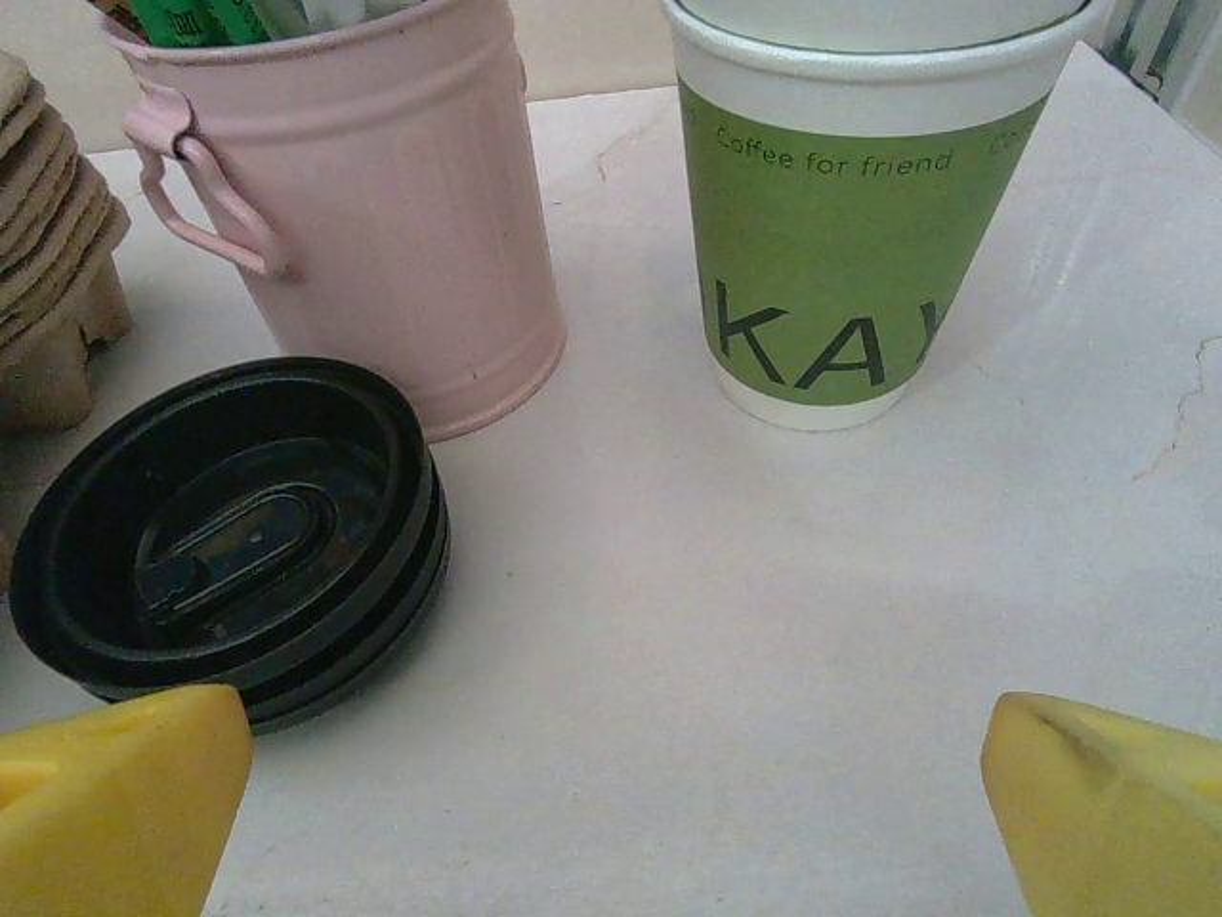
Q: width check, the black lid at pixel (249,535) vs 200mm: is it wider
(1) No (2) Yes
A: 1
